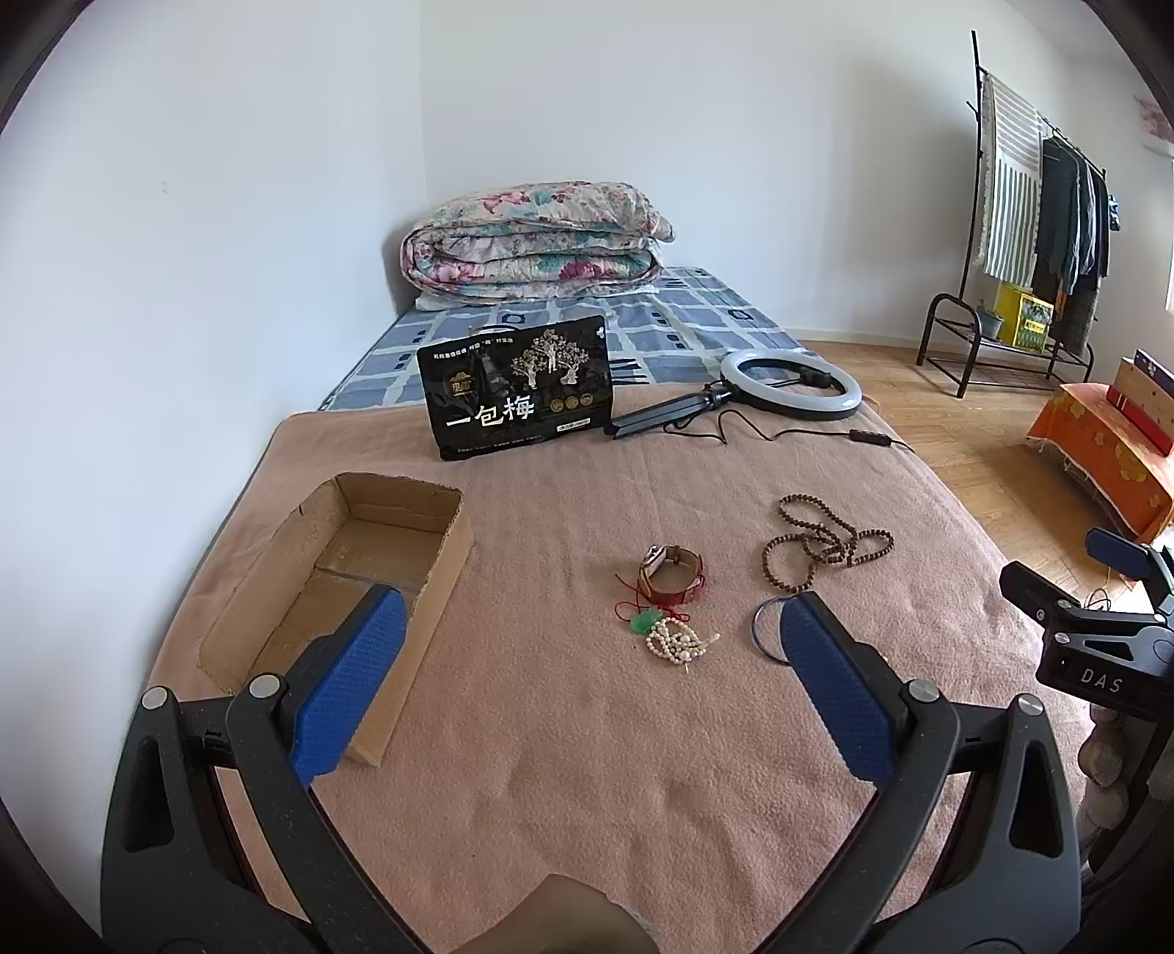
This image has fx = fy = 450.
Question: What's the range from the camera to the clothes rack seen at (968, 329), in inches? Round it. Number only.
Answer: 56

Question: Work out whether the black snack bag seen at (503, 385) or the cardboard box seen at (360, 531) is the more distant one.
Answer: black snack bag

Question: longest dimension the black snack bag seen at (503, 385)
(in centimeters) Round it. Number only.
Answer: 23

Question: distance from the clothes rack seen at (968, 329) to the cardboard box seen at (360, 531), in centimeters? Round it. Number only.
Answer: 228

